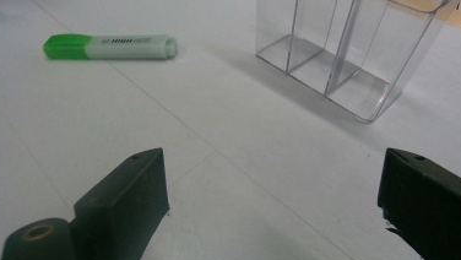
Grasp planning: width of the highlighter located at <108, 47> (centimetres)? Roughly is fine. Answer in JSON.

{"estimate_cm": 2}

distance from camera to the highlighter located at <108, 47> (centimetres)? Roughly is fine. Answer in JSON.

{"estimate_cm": 24}

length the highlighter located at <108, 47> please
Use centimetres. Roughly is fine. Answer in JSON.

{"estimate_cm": 12}

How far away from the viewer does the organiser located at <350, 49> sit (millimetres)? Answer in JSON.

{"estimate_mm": 183}

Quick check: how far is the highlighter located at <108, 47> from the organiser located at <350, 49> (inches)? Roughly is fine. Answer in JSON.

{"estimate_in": 8}

